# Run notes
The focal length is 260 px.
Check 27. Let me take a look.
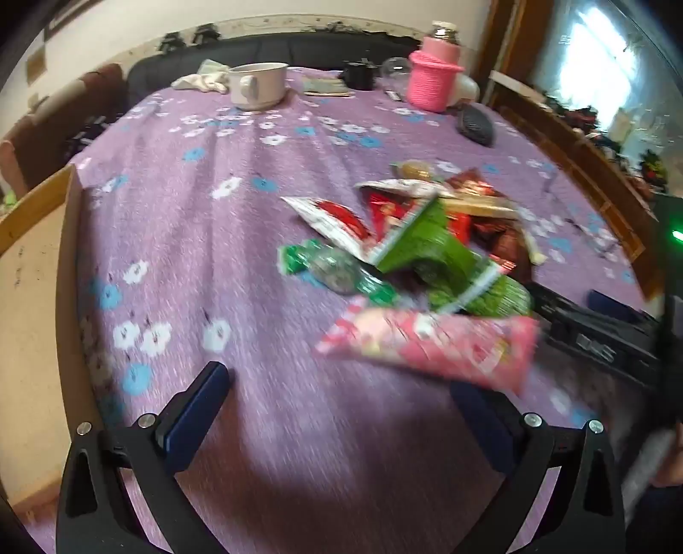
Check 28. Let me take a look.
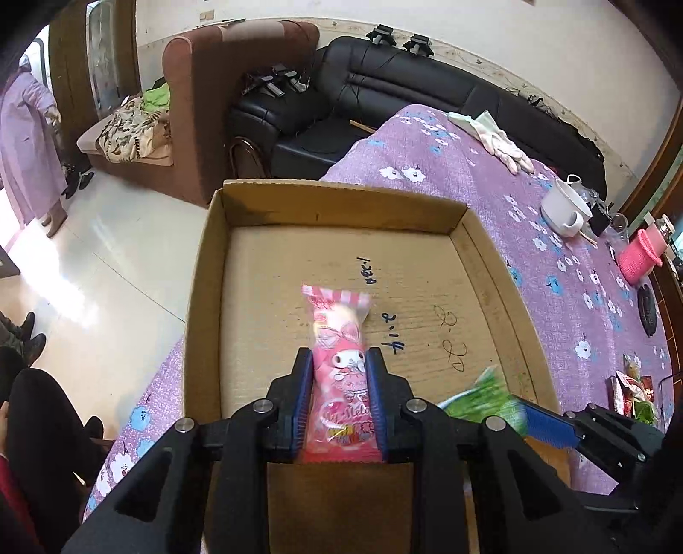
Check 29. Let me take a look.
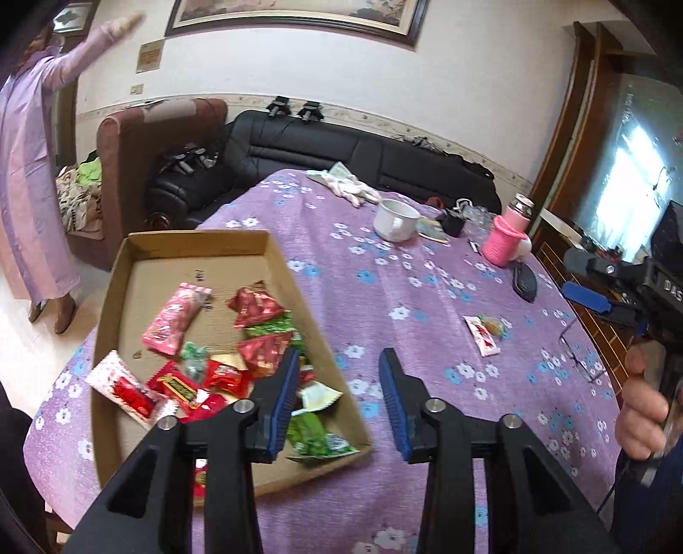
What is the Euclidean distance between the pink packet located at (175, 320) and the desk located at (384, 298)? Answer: Around 10.5 in
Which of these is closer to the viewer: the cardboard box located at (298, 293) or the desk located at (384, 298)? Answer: The cardboard box
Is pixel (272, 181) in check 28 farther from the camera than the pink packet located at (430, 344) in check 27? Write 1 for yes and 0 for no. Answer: 1
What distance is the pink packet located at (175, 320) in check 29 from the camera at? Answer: Around 8.3 in
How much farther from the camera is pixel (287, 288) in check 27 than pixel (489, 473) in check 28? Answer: 3.8 in
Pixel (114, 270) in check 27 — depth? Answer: Around 5.3 in
